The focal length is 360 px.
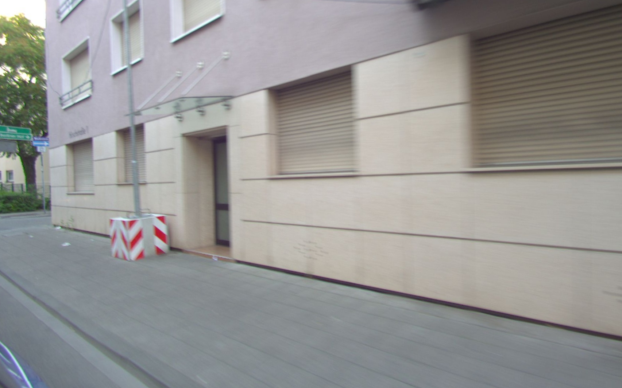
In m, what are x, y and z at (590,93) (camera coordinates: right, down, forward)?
(2.46, -0.86, 3.22)

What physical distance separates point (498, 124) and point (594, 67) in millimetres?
867

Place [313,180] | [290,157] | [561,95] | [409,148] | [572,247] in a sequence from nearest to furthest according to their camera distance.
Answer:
1. [572,247]
2. [561,95]
3. [409,148]
4. [313,180]
5. [290,157]

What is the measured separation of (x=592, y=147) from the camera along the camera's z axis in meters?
3.26

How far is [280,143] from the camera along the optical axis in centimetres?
568

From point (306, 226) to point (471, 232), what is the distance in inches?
85.2

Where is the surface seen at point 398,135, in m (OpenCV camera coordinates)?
(0.99, -0.65, 4.12)

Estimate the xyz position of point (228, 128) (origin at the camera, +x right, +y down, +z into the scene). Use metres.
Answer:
(-1.49, -1.14, 6.48)

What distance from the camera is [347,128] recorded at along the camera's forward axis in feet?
15.8

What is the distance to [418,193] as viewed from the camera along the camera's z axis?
3.99 meters

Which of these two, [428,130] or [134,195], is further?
[134,195]

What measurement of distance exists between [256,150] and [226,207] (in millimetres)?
2001

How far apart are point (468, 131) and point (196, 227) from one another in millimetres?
5512

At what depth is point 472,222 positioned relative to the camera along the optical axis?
3.64 m

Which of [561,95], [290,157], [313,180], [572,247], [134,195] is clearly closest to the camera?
[572,247]

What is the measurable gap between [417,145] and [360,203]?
3.28 feet

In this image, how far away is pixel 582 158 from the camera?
3252mm

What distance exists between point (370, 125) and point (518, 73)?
158cm

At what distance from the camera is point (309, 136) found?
5.30 m

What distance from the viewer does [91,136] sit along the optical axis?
10301 millimetres

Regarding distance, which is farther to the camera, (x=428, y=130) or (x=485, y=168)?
(x=428, y=130)

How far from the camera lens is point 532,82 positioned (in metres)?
3.50

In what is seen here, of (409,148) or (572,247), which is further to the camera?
(409,148)
